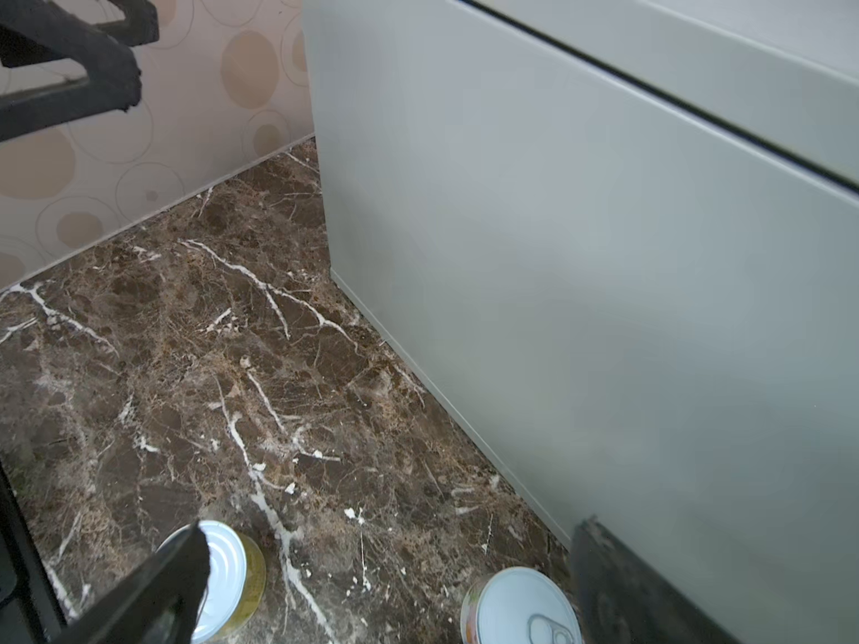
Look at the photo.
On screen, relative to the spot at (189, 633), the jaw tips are higher.
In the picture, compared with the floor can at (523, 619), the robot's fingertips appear higher.
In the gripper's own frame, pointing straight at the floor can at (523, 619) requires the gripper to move down.
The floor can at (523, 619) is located 25 centimeters from the end effector's fingertips.
